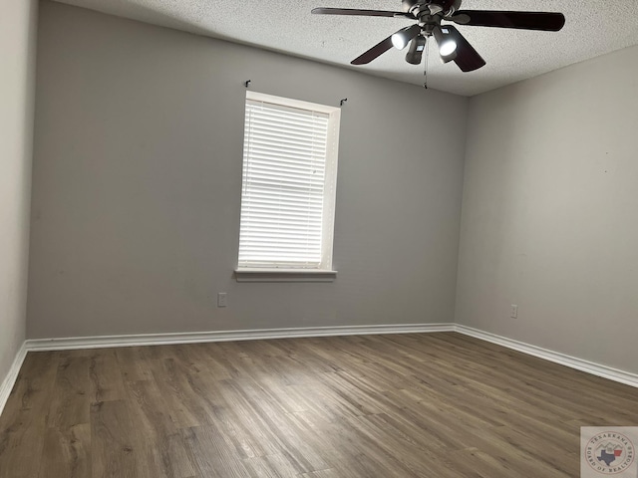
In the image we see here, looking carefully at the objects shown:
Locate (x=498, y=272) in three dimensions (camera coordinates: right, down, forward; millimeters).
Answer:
(1825, 339, 4562)

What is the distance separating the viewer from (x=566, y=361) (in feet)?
12.6

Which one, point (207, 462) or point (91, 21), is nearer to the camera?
point (207, 462)

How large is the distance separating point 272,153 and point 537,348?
3028 mm

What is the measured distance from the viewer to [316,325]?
14.2 ft

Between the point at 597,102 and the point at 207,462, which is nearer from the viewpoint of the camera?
the point at 207,462

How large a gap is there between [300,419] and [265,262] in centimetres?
203

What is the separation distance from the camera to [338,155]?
4387 millimetres

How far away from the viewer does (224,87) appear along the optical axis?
3.88 meters

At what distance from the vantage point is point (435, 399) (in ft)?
9.11

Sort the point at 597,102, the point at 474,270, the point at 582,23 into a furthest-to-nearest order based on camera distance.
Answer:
1. the point at 474,270
2. the point at 597,102
3. the point at 582,23

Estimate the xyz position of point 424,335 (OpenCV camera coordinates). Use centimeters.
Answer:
(111, 101, 473)

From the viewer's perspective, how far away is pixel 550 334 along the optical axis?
4.01 metres

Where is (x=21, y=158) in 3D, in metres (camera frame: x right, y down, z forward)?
(-1.84, -0.50, 2.79)

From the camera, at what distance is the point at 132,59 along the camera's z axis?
3.56 meters

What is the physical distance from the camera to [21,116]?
8.89ft

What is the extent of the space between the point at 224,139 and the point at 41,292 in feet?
6.07

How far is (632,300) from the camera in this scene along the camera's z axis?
3426 mm

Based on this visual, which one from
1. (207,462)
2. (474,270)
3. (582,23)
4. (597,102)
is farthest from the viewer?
(474,270)

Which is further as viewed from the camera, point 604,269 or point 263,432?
point 604,269

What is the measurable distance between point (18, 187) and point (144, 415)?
158cm

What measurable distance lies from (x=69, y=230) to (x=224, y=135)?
144 centimetres

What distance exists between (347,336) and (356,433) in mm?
2193
